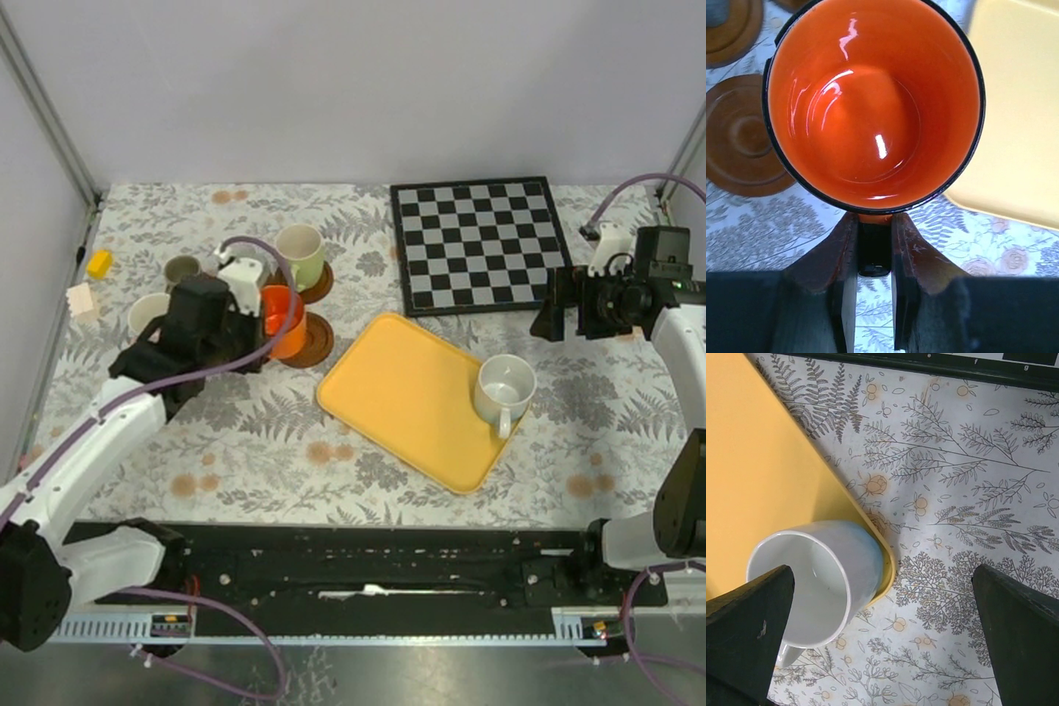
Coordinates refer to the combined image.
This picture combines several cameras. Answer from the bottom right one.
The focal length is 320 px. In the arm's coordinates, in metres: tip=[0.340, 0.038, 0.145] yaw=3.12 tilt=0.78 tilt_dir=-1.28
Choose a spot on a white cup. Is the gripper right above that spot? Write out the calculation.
White cup: pixel (809, 580)
Spot straight below the gripper: (932, 532)
Offset right in the image ≈ -0.115 m
Offset up in the image ≈ -0.049 m
Image right, in the arm's axes = (cos(yaw), sin(yaw)) = (cos(3.12), sin(3.12)) = (-1.000, 0.022)
Image up, in the arm's axes = (-sin(yaw), cos(yaw)) = (-0.022, -1.000)
Move = offset right × image right + offset up × image up = -0.115 × (-1.000, 0.022) + (-0.049) × (-0.022, -1.000) = (0.116, 0.046) m
Goal = tip + move = (0.340, 0.038) + (0.116, 0.046) = (0.456, 0.084) m
Distance to move = √(0.116² + 0.046²) = 0.125 m
Lined up (within 0.02 m)? 0.125 ≥ 0.02, so no
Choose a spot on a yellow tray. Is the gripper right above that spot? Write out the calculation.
Yellow tray: pixel (717, 464)
Spot straight below the gripper: (932, 532)
Offset right in the image ≈ -0.228 m
Offset up in the image ≈ 0.066 m
Image right, in the arm's axes = (cos(yaw), sin(yaw)) = (cos(3.12), sin(3.12)) = (-1.000, 0.022)
Image up, in the arm's axes = (-sin(yaw), cos(yaw)) = (-0.022, -1.000)
Move = offset right × image right + offset up × image up = -0.228 × (-1.000, 0.022) + 0.066 × (-0.022, -1.000) = (0.227, -0.071) m
Goal = tip + move = (0.340, 0.038) + (0.227, -0.071) = (0.567, -0.033) m
Distance to move = √(0.227² + (-0.071)²) = 0.238 m
Lined up (within 0.02 m)? 0.238 ≥ 0.02, so no
